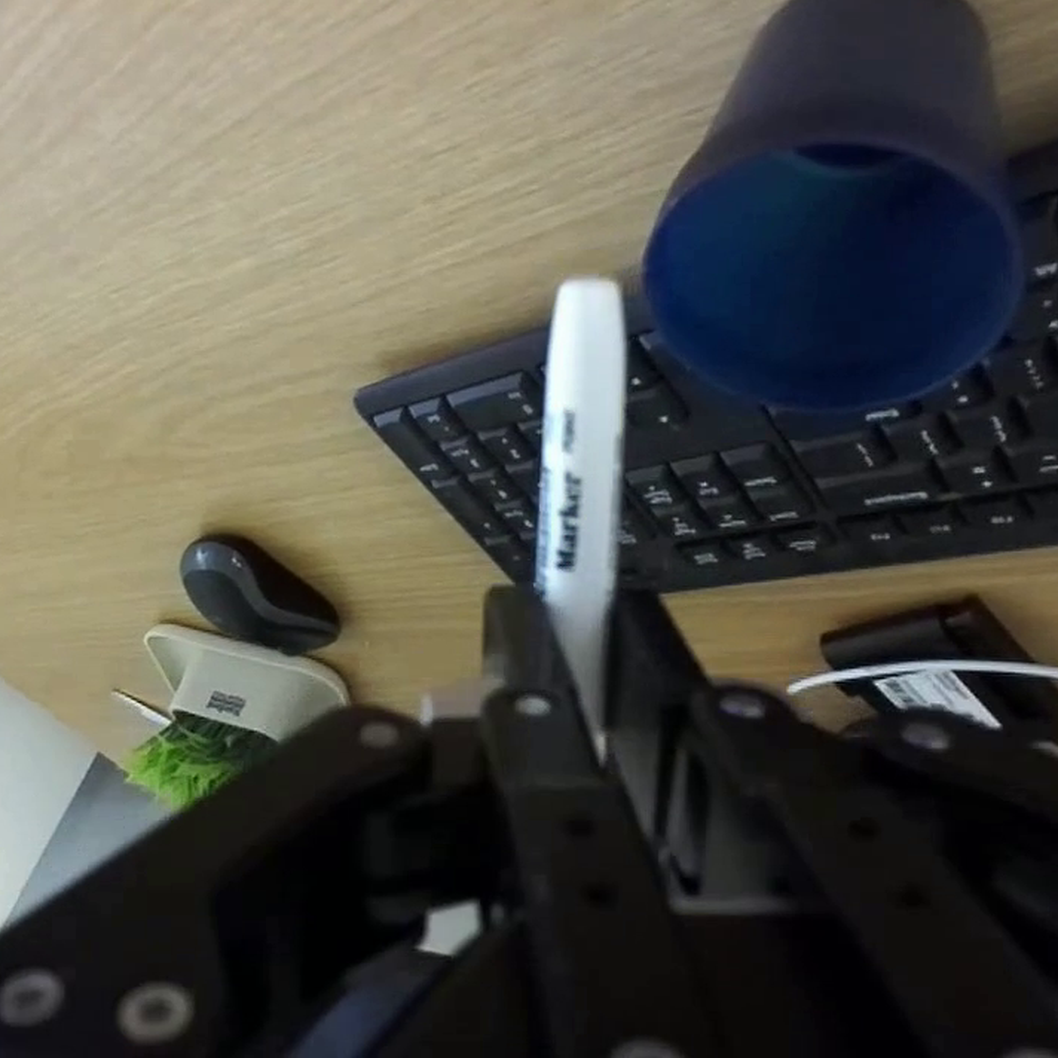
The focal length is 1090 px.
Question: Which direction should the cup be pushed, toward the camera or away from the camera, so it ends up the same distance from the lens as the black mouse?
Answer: away from the camera

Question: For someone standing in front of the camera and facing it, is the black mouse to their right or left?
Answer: right

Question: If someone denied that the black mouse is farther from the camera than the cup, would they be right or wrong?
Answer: wrong

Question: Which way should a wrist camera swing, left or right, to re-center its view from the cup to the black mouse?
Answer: left

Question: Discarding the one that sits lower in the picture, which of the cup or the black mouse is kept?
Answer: the cup

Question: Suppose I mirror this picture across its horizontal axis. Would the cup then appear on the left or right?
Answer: right

